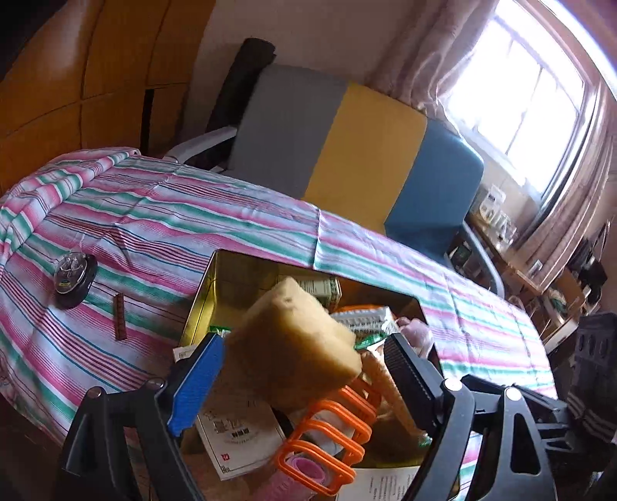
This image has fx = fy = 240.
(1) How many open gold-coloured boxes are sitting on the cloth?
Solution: There is one open gold-coloured box.
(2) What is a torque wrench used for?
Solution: It is used to tighten a bolt or nut to a specific torque.
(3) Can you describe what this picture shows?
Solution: A robotic gripper is held over an open gold box of assorted items, which sits on a cloth-covered table in a room with a chair and a bright window.
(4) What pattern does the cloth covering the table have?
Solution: Colourful stripes
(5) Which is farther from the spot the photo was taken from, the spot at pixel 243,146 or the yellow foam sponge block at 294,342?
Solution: the spot at pixel 243,146
